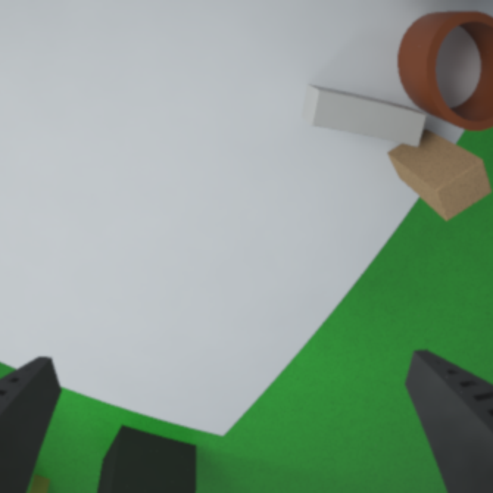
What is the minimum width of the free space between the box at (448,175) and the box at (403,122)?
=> 0.6 centimetres
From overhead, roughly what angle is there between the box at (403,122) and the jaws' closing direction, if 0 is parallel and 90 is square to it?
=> 8 deg
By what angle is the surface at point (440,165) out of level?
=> 90 deg
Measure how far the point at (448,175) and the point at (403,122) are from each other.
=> 5.4 centimetres
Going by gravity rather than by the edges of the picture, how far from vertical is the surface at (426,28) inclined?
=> 0 deg
